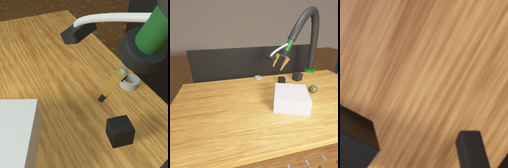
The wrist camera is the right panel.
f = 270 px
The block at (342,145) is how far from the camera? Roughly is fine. 17 cm.
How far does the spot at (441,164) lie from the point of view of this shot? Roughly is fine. 26 cm.
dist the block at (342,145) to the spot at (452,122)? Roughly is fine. 11 cm.
